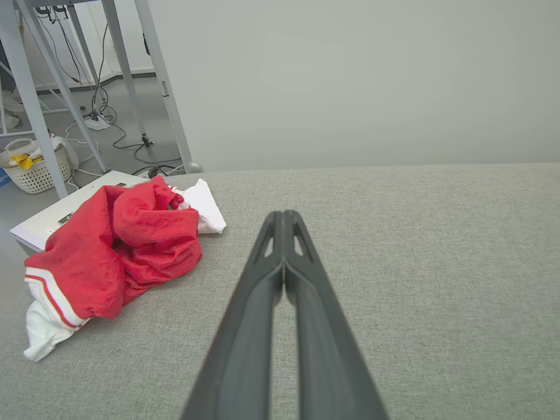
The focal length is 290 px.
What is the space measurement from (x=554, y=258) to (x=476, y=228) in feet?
0.223

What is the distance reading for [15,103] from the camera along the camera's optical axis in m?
1.632

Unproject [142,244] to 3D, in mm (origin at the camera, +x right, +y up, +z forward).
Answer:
(-124, -31, 253)

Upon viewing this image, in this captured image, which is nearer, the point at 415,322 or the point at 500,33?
the point at 415,322

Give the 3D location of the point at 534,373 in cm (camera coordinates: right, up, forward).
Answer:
(17.5, -11.3, 19.4)

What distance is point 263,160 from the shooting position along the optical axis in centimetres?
67.3

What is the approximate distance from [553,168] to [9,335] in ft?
2.239

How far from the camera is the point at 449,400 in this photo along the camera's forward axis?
0.187 meters

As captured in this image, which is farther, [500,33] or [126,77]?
[126,77]

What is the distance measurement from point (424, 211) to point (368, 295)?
0.454 feet

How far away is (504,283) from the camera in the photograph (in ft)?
0.809

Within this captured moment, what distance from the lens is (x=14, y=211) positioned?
38.93 inches

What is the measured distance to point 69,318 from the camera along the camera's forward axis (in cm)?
22.2

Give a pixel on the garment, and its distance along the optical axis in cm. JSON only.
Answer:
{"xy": [115, 256], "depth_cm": 24.5}

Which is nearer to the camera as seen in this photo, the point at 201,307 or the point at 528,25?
the point at 201,307

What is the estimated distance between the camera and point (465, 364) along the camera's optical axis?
0.663 feet

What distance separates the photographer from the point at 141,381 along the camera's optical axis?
0.688 feet

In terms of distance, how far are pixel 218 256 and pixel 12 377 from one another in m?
0.195

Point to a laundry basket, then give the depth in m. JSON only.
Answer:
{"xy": [37, 169], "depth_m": 0.997}
